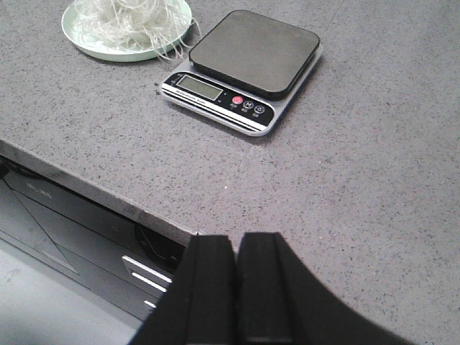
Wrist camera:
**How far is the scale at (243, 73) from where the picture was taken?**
42.6 centimetres.

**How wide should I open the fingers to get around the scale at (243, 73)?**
14.3 centimetres.

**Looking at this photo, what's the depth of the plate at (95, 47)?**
48.2 centimetres.

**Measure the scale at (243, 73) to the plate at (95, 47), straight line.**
21.2 centimetres.

